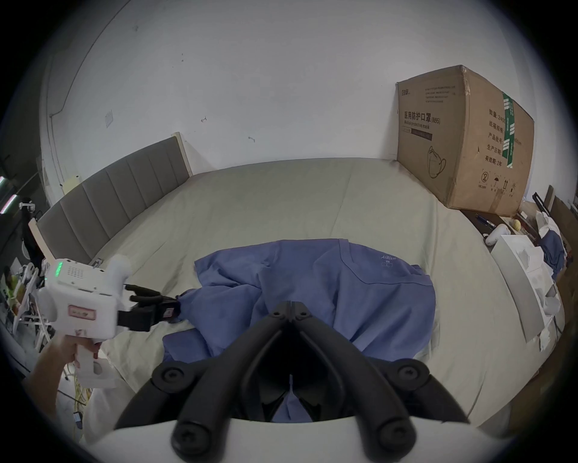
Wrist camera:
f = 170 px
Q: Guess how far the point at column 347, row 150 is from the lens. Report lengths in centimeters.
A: 93.9 cm
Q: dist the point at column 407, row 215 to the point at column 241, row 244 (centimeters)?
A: 45.8 cm
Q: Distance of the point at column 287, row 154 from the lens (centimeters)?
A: 102.8 cm
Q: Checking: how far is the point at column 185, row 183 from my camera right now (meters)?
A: 1.029 m
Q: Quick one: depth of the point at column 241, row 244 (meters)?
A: 0.402 m
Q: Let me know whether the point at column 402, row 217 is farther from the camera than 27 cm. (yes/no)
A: yes
